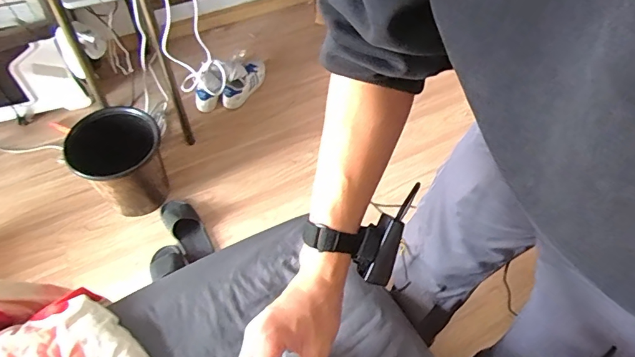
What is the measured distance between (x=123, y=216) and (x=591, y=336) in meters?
1.314

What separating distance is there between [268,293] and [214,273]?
0.400 ft

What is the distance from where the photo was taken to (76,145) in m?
1.320

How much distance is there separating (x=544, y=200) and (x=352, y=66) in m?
0.192

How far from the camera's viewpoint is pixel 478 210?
63.2cm

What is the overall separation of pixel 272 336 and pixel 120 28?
5.444 feet

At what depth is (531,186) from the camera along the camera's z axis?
349 millimetres

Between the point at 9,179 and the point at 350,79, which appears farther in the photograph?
the point at 9,179

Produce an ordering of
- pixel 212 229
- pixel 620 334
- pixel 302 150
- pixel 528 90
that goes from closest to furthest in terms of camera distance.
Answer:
1. pixel 528 90
2. pixel 620 334
3. pixel 212 229
4. pixel 302 150

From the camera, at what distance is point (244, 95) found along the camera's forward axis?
1729 millimetres

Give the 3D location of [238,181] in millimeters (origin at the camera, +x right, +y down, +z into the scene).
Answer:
(-278, 12, 1543)

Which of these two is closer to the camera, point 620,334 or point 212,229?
point 620,334

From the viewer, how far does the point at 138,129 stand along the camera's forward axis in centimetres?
147.4

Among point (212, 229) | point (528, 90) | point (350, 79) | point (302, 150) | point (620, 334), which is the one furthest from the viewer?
point (302, 150)

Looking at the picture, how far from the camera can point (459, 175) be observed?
0.635 meters

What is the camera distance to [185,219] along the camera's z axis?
1387mm

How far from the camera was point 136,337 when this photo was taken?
2.700 ft

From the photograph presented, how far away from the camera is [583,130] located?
9.53 inches

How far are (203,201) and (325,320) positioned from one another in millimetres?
1156

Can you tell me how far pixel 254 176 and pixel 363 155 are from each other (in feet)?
3.830

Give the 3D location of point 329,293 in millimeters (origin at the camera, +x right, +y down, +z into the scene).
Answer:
(12, 109, 415)

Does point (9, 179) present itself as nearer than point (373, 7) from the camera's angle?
No

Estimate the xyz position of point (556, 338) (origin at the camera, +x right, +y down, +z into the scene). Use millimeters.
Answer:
(364, 244, 666)
